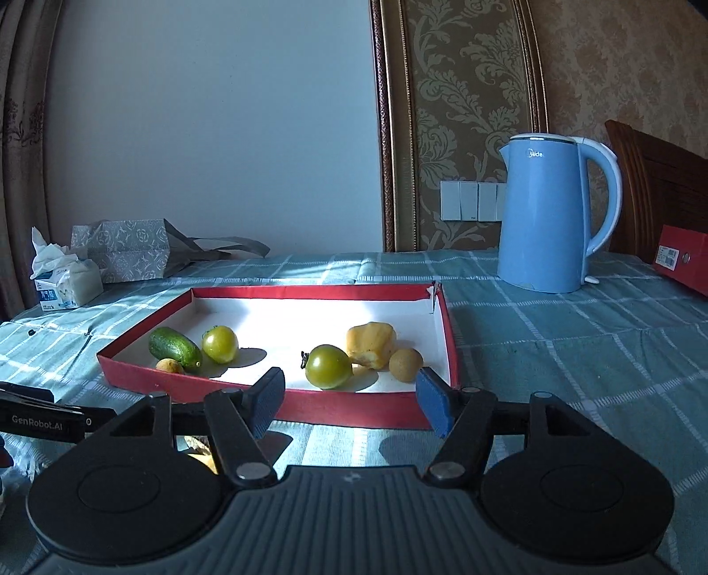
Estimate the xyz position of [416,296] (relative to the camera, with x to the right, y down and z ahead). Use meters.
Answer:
(0.074, 0.003, 0.372)

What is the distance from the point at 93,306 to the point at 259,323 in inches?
14.70

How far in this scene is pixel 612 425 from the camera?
17.4cm

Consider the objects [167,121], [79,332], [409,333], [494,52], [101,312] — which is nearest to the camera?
[409,333]

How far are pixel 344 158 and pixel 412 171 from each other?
0.540 ft

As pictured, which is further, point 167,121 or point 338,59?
point 167,121

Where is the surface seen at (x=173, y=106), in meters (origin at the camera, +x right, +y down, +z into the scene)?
(-0.503, -0.532, 0.732)

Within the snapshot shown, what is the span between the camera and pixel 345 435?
0.684 feet

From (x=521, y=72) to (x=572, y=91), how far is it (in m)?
0.193

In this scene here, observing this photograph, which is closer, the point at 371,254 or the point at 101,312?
the point at 101,312

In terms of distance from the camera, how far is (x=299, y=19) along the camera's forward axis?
0.618 metres

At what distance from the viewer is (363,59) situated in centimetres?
63.7

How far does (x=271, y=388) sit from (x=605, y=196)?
0.978 meters

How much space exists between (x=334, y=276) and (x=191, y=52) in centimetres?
79.2

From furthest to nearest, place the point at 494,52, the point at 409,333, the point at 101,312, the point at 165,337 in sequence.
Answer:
the point at 494,52
the point at 101,312
the point at 409,333
the point at 165,337

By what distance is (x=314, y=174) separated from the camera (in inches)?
29.46

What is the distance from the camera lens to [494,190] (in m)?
0.679

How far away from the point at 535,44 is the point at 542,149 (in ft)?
1.568

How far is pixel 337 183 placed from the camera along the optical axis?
2.448ft

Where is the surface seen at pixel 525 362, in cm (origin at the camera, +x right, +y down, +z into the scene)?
(15.8, 6.2, 26.8)

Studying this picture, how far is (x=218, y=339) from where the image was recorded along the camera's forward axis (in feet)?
0.919

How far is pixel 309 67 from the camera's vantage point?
66.3 cm

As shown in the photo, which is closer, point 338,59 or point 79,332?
point 79,332
